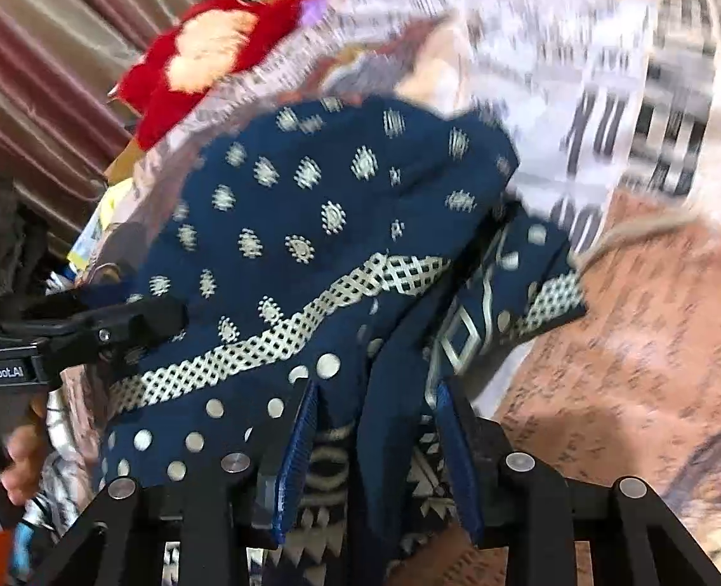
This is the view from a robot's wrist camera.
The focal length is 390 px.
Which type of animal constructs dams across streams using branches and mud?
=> The beaver
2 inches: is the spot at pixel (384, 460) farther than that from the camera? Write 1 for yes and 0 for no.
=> 1
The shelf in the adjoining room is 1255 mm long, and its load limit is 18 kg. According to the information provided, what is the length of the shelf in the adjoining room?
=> 1255 mm
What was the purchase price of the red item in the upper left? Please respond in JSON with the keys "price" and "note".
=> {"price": null, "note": "The price cannot be determined from the photo."}
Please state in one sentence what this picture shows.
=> The picture shows black gripper jaws with blue inner surfaces in front of a dark blue cloth with pale patterns, with printed fabric and a fuzzy red toy behind it.
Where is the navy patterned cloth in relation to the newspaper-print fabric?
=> The navy patterned cloth is on top of the newspaper-print fabric.
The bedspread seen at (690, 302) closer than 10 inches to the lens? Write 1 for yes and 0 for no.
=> 1
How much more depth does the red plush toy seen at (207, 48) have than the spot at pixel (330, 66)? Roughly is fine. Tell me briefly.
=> Depth difference is 4 inches.
